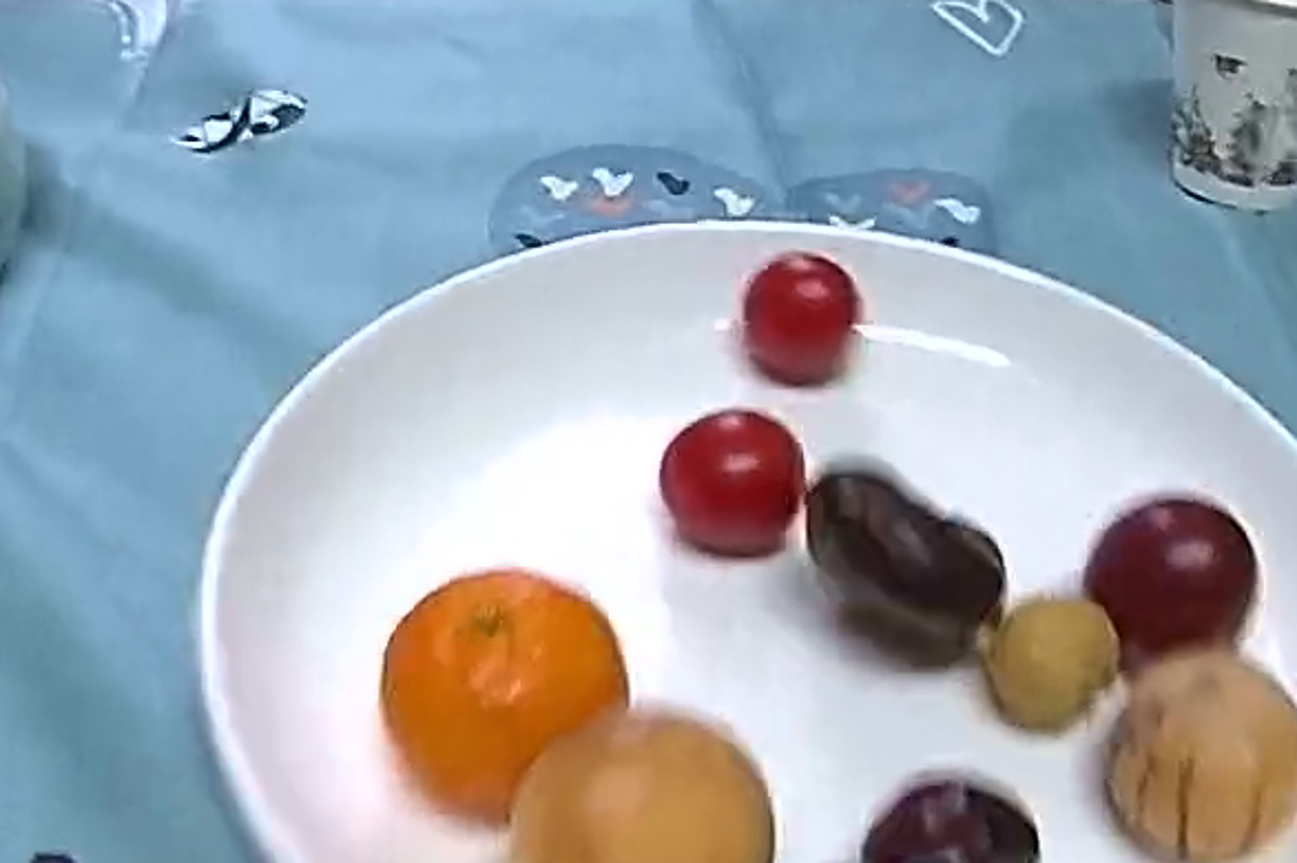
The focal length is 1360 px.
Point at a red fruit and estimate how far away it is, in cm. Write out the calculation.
Position in the image: (735, 468)
Opposite edges: (660, 483), (804, 483)
Size in the image = 804 − 660 = 144 px
Actual size ≈ 3.2 cm
Depth = focal length × actual size / size in the image = 1360 × 3.2 / 144 = 30.2 cm
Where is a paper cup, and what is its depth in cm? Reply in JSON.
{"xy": [1253, 29], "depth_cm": 39.7}
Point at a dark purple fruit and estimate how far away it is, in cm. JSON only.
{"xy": [946, 817], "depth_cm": 22.1}
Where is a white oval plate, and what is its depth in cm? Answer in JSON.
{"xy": [503, 419], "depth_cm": 33.0}
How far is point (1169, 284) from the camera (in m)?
0.395
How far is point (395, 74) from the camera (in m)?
0.497
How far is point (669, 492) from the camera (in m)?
0.298
